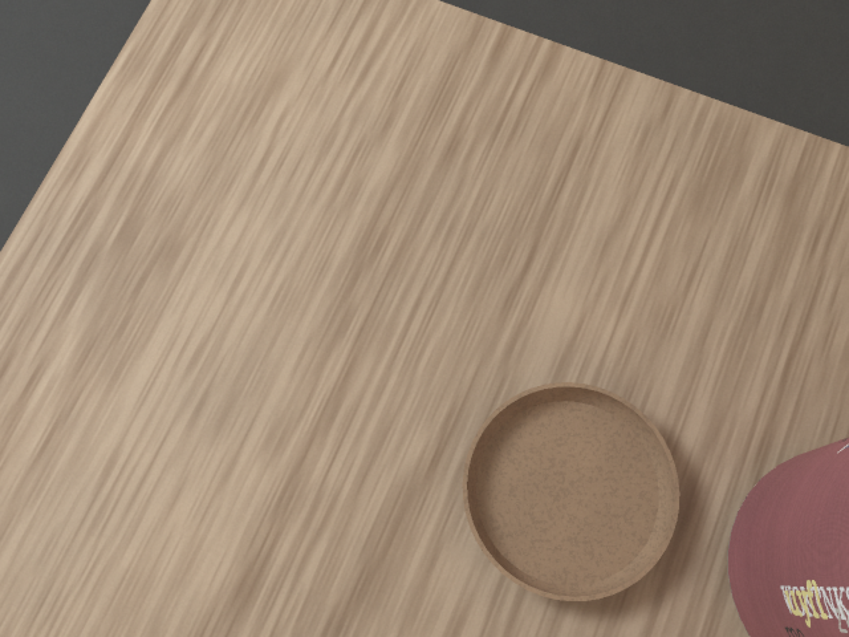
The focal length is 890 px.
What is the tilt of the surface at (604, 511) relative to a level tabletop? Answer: 0 deg.
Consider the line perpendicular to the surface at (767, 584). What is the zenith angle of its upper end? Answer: 90 deg.
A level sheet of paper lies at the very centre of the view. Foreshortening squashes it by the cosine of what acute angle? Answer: 16 deg.
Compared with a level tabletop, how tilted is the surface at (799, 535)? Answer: 90 deg.
